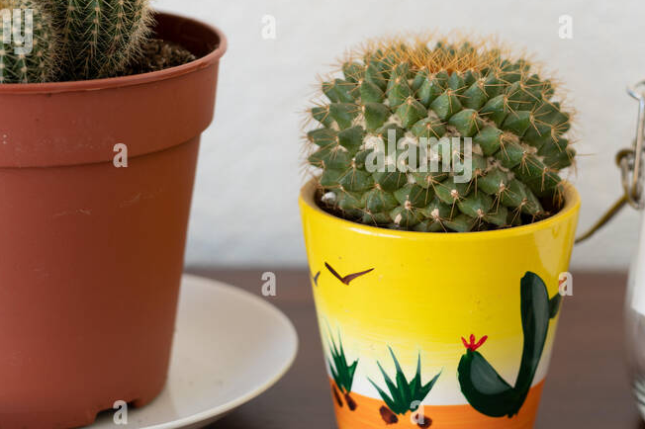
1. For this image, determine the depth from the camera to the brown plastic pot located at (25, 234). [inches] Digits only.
21.2
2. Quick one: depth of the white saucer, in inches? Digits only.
23.2
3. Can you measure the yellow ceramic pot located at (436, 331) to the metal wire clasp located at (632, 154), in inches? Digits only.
4.4
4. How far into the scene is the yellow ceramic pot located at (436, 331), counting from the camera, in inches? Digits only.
21.9
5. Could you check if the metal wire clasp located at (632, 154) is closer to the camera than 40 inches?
yes
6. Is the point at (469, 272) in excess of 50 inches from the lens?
no
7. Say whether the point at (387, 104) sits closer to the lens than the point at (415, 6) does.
yes
